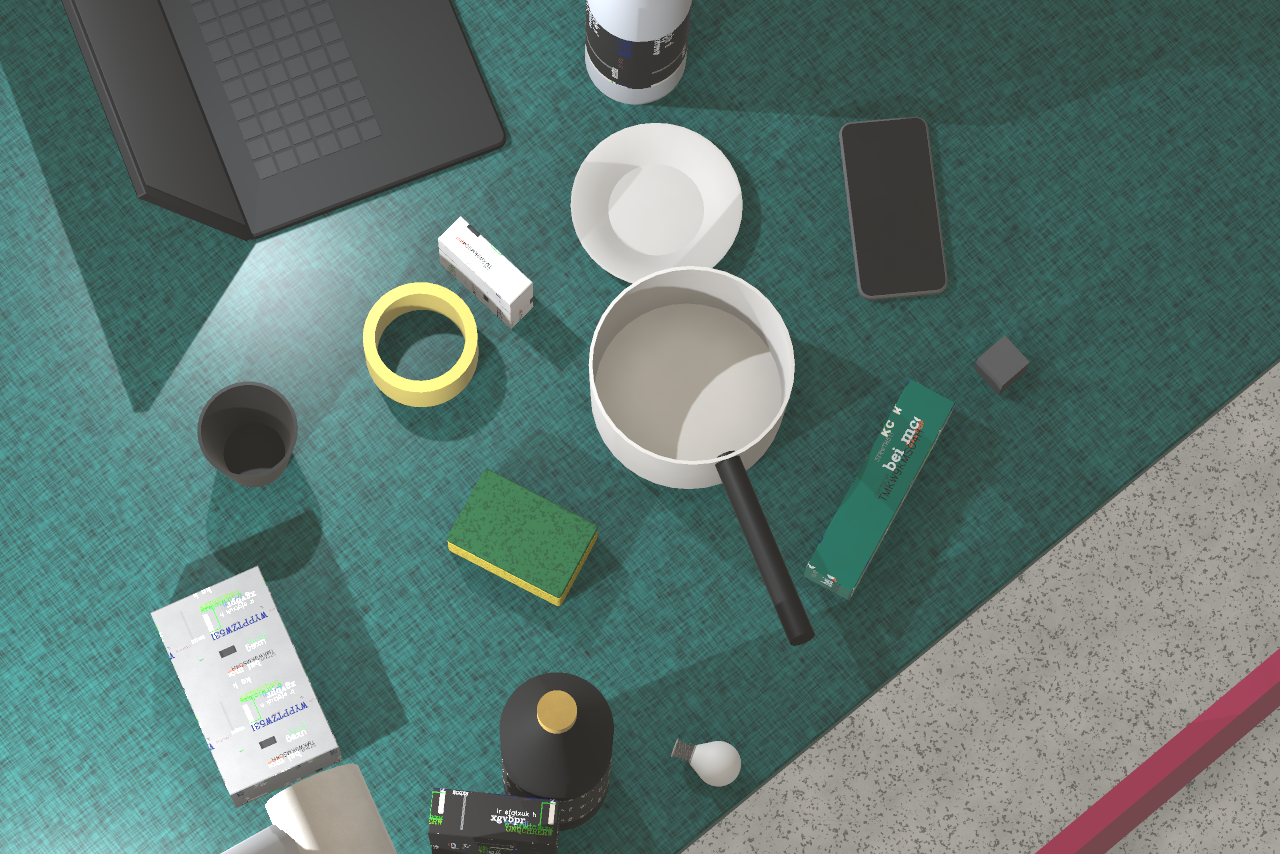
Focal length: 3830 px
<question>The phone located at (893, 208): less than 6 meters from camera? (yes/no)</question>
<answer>Yes</answer>
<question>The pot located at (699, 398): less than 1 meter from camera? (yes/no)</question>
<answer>No</answer>
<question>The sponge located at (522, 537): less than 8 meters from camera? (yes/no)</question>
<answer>Yes</answer>
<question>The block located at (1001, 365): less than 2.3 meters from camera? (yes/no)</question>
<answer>No</answer>
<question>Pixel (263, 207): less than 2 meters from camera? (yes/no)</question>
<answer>No</answer>
